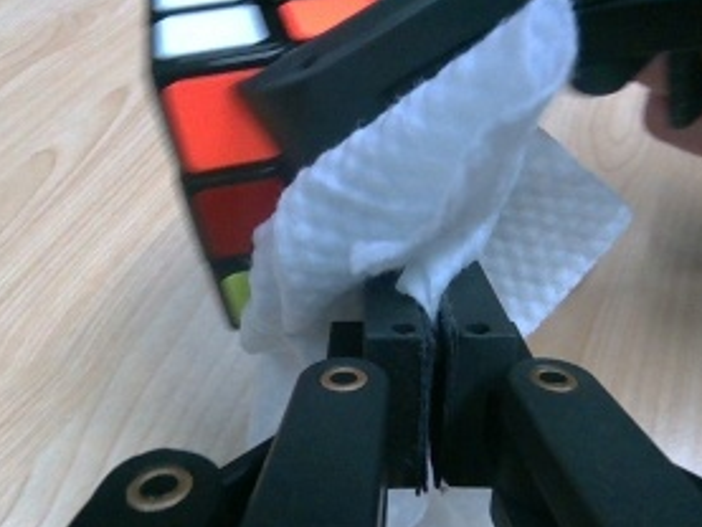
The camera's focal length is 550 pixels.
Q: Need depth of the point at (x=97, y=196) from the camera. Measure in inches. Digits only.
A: 9.0
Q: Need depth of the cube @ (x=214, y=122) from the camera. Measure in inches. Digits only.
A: 3.1
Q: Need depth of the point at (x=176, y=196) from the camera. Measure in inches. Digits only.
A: 9.0
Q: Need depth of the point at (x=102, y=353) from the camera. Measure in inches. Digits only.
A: 7.3
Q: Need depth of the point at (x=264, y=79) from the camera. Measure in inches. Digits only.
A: 2.9
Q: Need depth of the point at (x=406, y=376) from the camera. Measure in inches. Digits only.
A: 3.0
